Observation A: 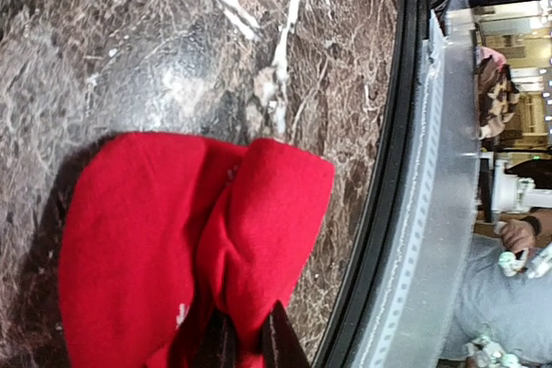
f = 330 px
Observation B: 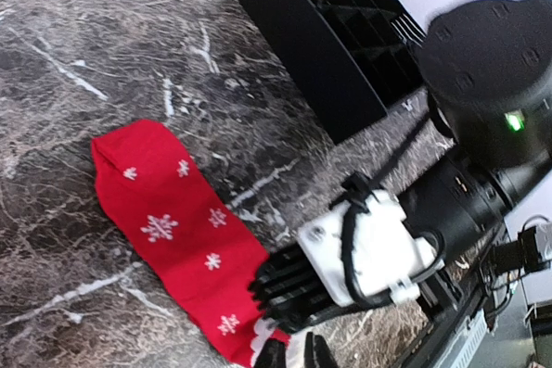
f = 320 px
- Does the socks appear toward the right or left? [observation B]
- left
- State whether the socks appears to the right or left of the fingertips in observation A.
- left
